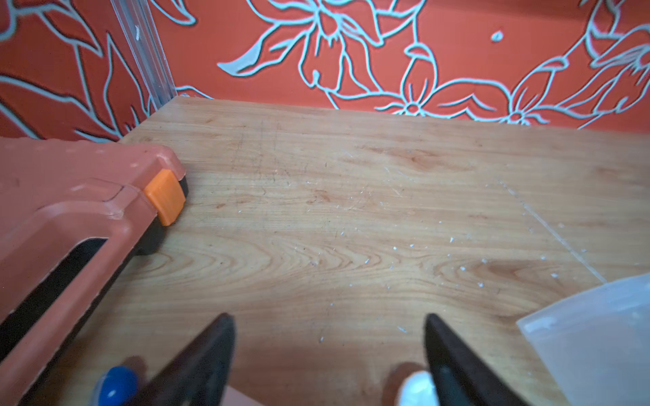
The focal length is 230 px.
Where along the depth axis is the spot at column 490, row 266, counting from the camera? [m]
0.216 m.
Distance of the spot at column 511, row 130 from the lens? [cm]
44.5 cm.
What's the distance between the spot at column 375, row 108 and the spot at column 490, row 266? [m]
0.363 m.
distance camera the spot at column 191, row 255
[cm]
20.2 cm.
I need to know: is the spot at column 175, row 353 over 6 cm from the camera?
Yes.
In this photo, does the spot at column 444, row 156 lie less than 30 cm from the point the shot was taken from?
No.
